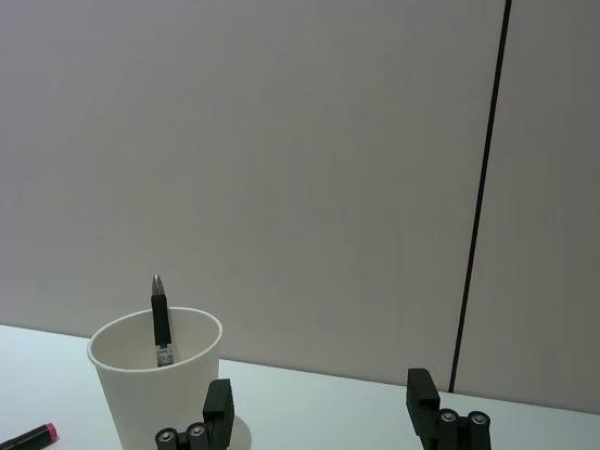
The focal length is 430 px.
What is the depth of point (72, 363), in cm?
47.1
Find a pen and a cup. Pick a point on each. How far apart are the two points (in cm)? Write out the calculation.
Pen: at (158, 300), depth ≈ 33.1 cm
Cup: at (150, 396), depth ≈ 26.7 cm
Gap in the image plane ≈ 5.7 cm
Depth gap = 33.1 − 26.7 = 6.4 cm
Total distance = √(gap in the image plane² + depth gap²) = √(5.7² + 6.4²) = 8.6 cm
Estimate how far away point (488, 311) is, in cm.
39.3
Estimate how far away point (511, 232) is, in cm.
36.5
